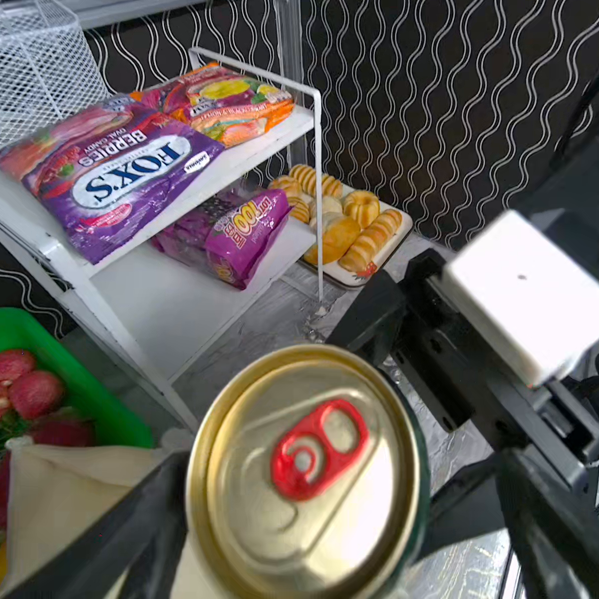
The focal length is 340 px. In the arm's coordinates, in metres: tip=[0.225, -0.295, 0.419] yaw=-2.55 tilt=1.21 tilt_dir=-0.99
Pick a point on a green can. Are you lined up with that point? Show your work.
Green can: pixel (309, 467)
Going straight down, the gripper lands at: (346, 474)
Gap right in the picture: about -0.010 m
Gap up in the picture: about -0.002 m
Picture right, in the arm's axes = (cos(yaw), sin(yaw)) = (cos(-2.55), sin(-2.55)) = (-0.830, -0.558)
Picture up, in the arm's axes = (-sin(yaw), cos(yaw)) = (0.558, -0.830)
Move = gap right * picture right + gap up * picture up = -0.010 * (-0.830, -0.558) + (-0.002) * (0.558, -0.830) = (0.007, 0.007) m
Goal = tip + move = (0.225, -0.295) + (0.007, 0.007) = (0.232, -0.288) m
Distance to move = sqrt(0.007^2 + 0.007^2) = 0.010 m
Lined up (within 0.02 m)? 0.010 < 0.02, so yes
